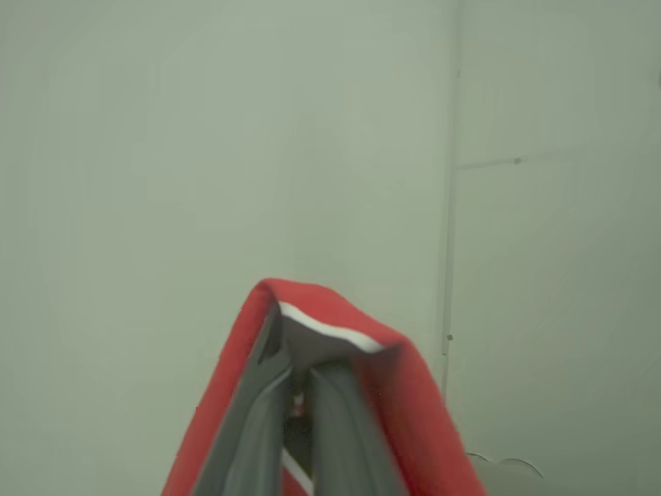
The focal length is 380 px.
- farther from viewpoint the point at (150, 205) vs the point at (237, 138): The point at (237, 138)
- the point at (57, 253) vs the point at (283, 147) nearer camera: The point at (57, 253)
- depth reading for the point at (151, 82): 0.485 m
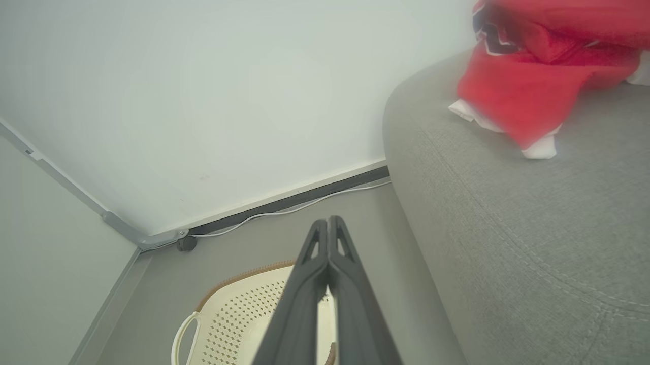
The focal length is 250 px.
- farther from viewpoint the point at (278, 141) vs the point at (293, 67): The point at (278, 141)
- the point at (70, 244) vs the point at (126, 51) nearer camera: The point at (126, 51)
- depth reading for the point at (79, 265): 0.766 m
